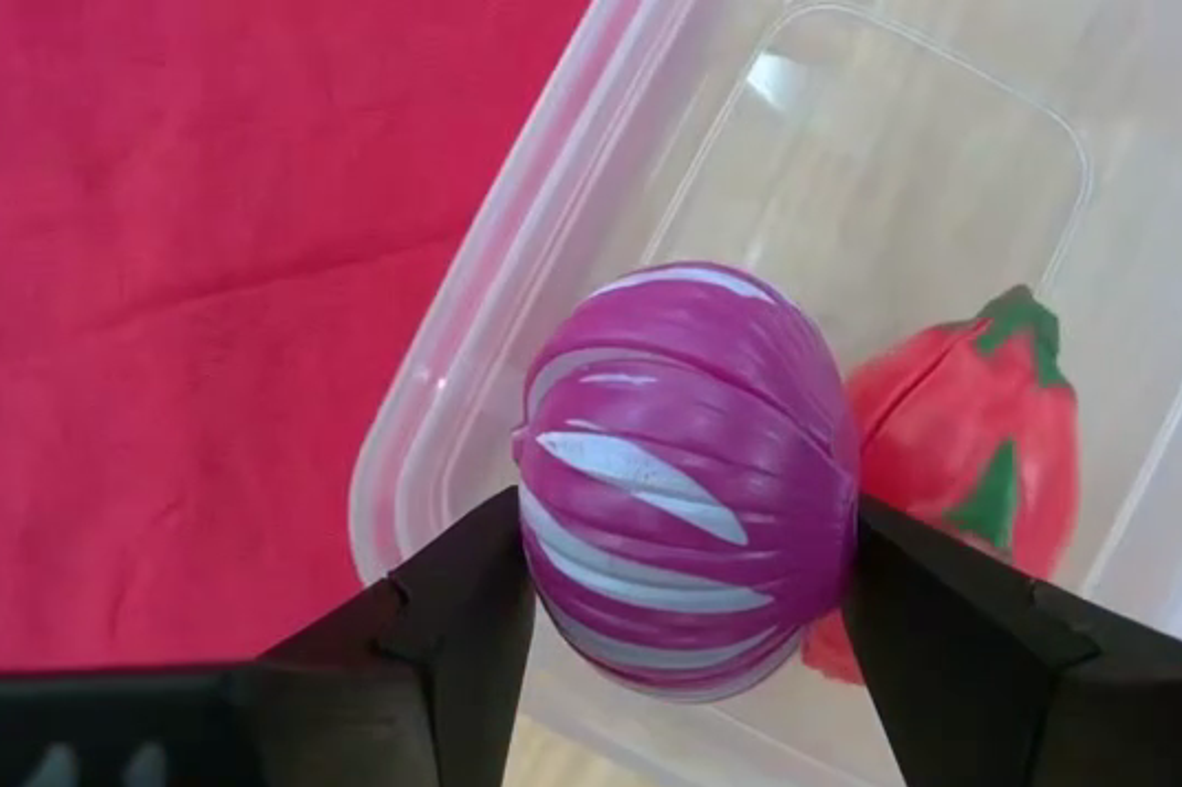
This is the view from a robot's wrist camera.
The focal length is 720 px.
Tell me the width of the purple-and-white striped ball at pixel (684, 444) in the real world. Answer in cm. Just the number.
3.9
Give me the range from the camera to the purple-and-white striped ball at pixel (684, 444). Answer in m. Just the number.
0.073
